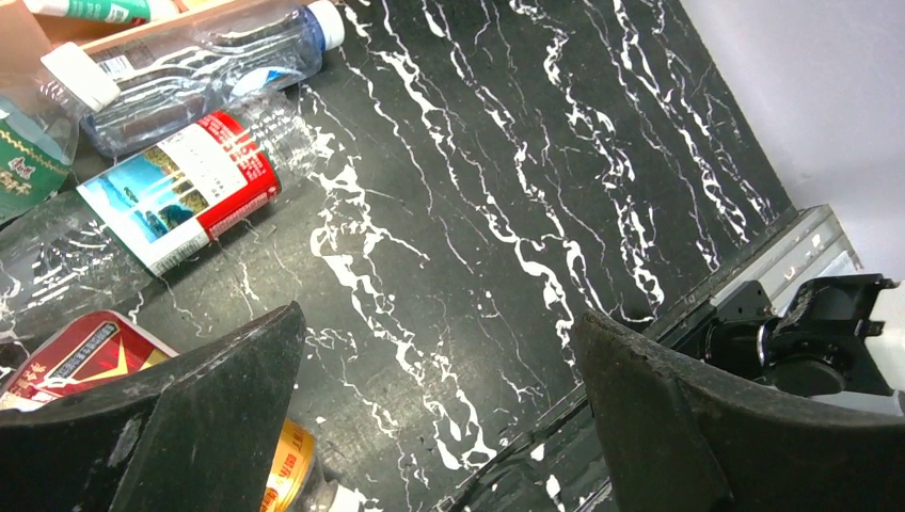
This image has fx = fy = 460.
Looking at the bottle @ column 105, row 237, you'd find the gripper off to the right in this shot.
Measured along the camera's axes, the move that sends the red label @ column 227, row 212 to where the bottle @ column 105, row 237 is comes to 5.8 centimeters left, 1.5 centimeters down and 2.1 centimeters back.
